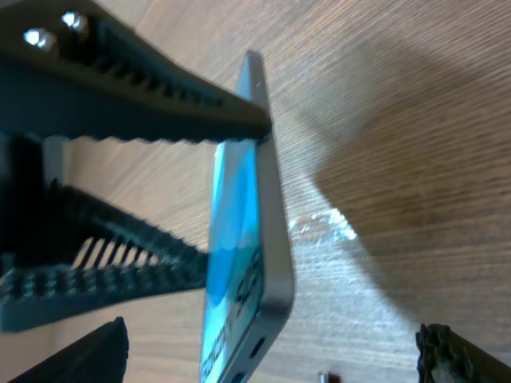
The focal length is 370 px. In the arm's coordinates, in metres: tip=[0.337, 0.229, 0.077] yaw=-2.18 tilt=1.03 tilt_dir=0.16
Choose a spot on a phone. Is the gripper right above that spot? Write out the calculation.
Phone: at (249, 285)
Spot straight below the gripper: (274, 341)
Gap right in the picture ≈ 0.002 m
Gap up in the picture ≈ 0.014 m
Picture right, in the arm's axes = (cos(yaw), sin(yaw)) = (cos(-2.18), sin(-2.18)) = (-0.572, -0.820)
Picture up, in the arm's axes = (-sin(yaw), cos(yaw)) = (0.820, -0.572)
Move = gap right · picture right + gap up · picture up = 0.002 · (-0.572, -0.820) + 0.014 · (0.820, -0.572) = (0.010, -0.010) m
New position = tip + move = (0.337, 0.229) + (0.010, -0.010) = (0.347, 0.219) m
Length of the move = √(0.010² + (-0.010)²) = 0.014 m
Lined up (within 0.02 m)? 0.014 < 0.02, so yes
